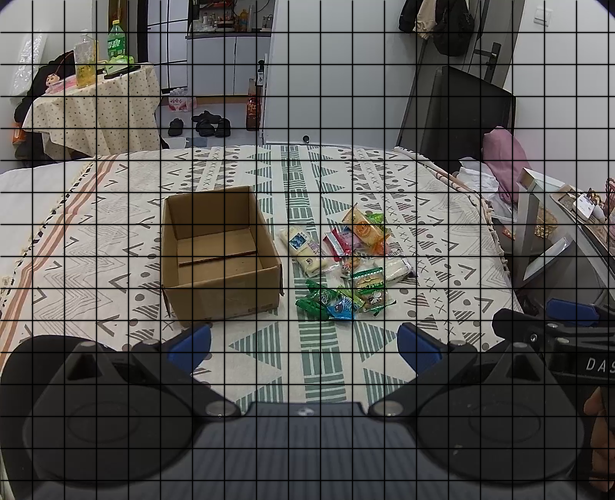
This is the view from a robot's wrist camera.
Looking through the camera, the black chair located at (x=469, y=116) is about 81cm away.
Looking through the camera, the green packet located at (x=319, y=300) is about 42cm away.
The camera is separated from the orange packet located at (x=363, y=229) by 54cm.
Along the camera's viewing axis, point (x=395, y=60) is 144cm out.
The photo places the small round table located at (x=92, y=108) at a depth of 69cm.
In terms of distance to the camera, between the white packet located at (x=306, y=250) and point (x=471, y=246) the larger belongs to point (x=471, y=246).
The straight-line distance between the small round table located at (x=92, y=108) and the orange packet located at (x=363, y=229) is 99cm.
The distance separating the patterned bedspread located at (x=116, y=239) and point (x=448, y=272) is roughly 68cm.
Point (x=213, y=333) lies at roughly 39cm from the camera.
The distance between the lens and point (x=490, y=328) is 43cm.
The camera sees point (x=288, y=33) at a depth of 129cm.
